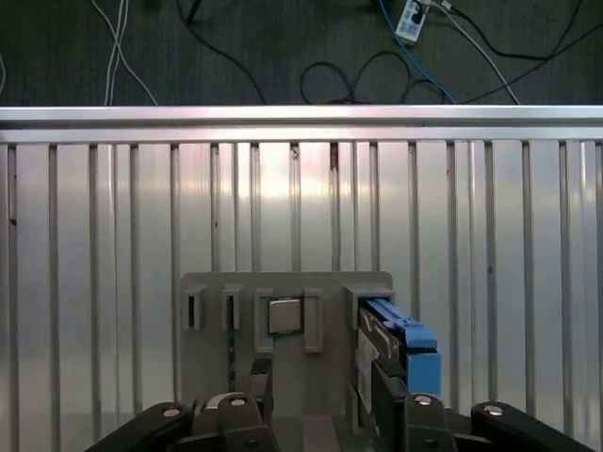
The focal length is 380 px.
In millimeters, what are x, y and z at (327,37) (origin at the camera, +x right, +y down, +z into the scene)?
(93, -638, 1226)

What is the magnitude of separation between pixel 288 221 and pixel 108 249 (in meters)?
0.181

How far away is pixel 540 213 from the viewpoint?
385 mm

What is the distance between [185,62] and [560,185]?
1.161 m

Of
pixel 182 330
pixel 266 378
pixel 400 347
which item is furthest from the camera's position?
pixel 182 330

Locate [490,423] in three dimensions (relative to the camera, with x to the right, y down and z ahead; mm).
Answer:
(53, 53, 102)

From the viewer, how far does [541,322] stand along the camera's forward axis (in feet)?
1.256

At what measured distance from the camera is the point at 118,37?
1210 mm

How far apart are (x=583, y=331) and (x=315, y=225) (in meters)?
0.301

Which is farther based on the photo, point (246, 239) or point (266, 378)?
point (246, 239)

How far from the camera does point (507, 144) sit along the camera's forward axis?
385 millimetres

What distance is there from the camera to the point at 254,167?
1.248ft

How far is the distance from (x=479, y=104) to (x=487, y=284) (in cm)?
106.7

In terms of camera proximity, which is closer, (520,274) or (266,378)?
(266,378)

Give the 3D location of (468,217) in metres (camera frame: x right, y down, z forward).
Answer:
(0.174, -0.013, 0.382)

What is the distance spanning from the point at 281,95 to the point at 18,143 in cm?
95.2

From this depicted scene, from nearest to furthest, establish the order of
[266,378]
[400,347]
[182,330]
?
[266,378], [400,347], [182,330]

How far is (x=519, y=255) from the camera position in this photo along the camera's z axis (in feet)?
1.258

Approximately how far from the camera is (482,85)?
4.094ft

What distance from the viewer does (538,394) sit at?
381 millimetres

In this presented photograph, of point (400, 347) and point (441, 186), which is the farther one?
point (441, 186)

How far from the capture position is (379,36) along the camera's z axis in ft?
4.044

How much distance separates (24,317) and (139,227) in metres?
0.144
